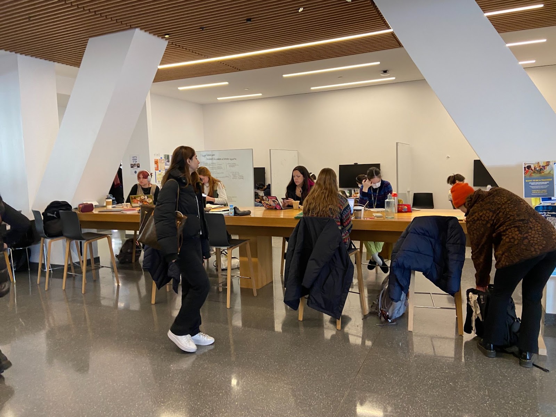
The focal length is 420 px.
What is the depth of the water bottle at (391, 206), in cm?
405.5
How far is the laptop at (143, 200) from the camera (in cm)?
578.5
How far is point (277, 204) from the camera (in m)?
5.000
